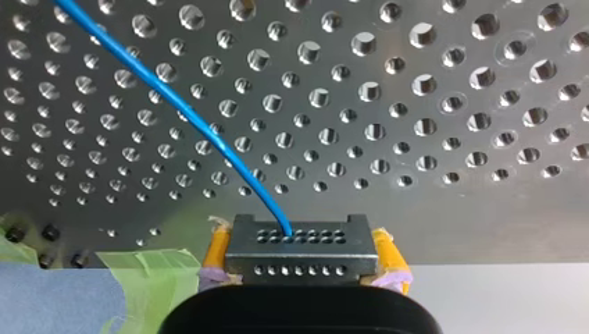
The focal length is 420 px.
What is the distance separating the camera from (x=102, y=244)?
273mm

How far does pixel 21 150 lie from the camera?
0.718ft

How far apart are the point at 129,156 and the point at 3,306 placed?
1.212ft

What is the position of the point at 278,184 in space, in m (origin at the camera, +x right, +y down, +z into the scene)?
(-0.009, 0.003, 0.209)

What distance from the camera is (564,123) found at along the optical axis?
0.16 m

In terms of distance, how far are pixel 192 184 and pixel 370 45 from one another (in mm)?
117

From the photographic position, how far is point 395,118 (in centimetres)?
17.1

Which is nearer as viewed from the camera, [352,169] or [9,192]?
[352,169]

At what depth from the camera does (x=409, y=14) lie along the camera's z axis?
141 mm

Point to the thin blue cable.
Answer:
[188,116]

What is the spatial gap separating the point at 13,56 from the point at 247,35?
0.10 meters

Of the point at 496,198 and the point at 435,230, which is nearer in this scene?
the point at 496,198

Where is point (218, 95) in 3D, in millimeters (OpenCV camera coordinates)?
(-32, -35, 175)

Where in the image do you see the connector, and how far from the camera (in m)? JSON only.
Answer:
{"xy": [299, 241], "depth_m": 0.127}

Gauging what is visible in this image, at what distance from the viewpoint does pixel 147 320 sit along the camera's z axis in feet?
0.95

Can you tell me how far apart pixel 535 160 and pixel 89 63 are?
19.0 centimetres

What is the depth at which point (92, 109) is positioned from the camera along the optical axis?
7.53 inches

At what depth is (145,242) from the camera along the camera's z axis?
265 millimetres

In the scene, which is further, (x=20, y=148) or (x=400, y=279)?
(x=20, y=148)
